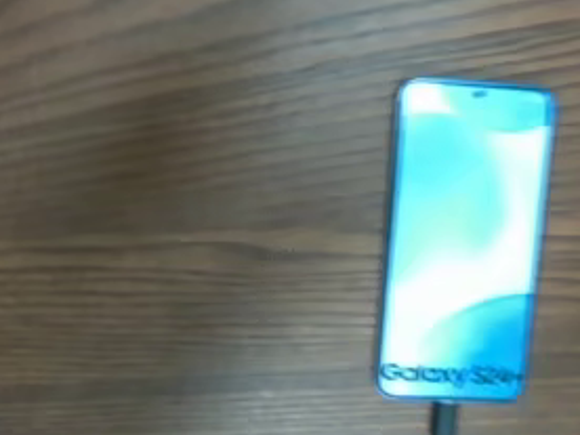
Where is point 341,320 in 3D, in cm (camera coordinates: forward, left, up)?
(34.4, -2.6, -5.1)

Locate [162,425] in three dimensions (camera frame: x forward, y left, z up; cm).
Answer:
(35.1, 6.3, -10.3)

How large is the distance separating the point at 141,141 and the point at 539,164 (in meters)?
0.190

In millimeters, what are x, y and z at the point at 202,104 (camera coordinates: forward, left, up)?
(322, 41, 54)

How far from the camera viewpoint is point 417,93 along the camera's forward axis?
1.039 feet

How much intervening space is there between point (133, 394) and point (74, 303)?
54 mm

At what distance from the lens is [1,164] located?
32.4cm

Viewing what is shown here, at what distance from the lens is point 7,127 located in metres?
0.320

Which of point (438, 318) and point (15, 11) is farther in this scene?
point (438, 318)

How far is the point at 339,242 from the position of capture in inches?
13.26

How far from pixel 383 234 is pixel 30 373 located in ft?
0.607

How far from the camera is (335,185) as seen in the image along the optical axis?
33.1cm

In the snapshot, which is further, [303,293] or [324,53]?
[303,293]

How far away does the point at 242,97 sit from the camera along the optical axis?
32.2cm

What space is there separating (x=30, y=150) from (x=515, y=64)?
0.235m

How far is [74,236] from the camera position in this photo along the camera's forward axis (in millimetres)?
331

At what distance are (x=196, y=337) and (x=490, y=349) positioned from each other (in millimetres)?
146

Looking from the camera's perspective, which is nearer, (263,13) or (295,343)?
(263,13)

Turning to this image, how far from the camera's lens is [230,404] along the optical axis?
13.79 inches

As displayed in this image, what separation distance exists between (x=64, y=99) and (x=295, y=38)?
0.112 m

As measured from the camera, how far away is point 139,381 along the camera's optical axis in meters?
0.346
